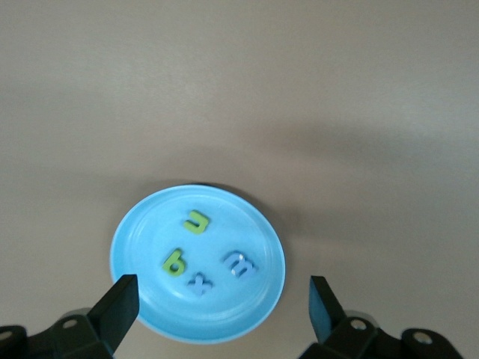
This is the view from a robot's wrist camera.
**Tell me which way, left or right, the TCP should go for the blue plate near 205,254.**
left

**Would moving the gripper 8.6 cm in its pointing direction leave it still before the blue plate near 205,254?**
Yes

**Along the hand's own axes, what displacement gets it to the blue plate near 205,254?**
Left 3.3 cm, down 3.9 cm and forward 17.8 cm

